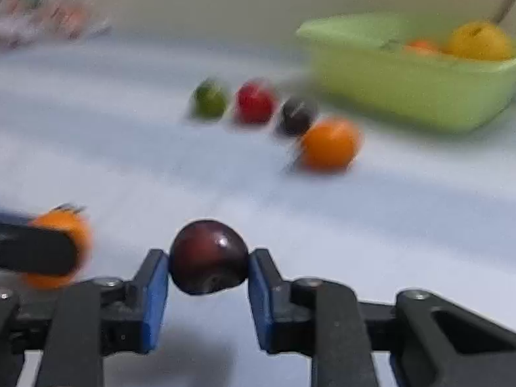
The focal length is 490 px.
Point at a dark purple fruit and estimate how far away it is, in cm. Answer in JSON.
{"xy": [209, 263], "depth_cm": 13.7}
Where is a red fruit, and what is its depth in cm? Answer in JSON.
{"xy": [255, 101], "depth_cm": 33.1}
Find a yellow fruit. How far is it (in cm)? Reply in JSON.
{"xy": [480, 40], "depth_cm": 34.7}
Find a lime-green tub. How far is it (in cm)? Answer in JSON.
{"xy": [414, 89], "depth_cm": 30.9}
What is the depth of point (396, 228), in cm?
22.5
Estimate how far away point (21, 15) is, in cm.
61.5
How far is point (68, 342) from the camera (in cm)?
7.3
